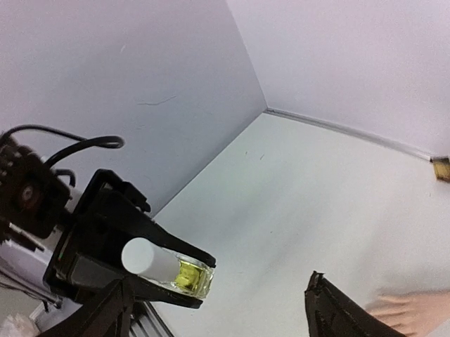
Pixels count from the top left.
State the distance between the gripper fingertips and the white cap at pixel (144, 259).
36 mm in a straight line.
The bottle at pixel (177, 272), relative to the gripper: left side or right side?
Left.
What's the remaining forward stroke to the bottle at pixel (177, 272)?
17 mm from the fingertips.
